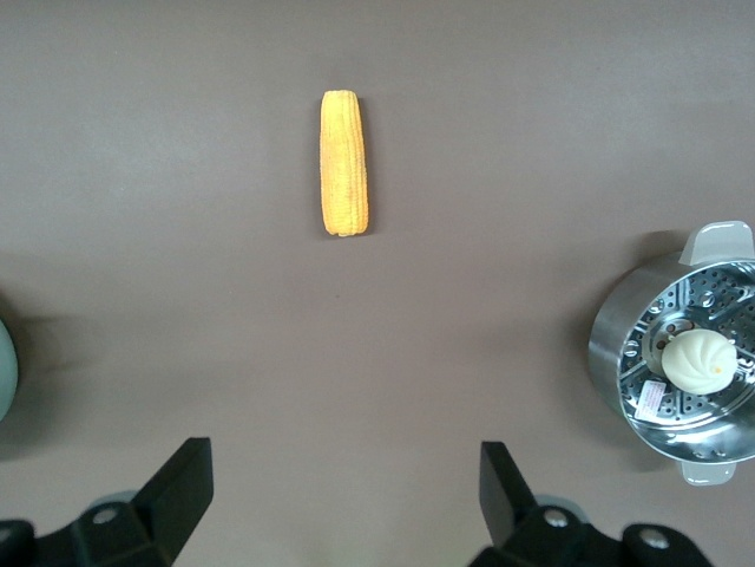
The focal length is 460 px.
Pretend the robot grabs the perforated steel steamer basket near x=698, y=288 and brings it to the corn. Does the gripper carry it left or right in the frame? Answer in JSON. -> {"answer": "left"}
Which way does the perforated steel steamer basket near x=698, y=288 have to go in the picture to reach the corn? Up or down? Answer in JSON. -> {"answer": "up"}
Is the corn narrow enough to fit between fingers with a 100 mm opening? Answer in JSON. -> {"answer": true}
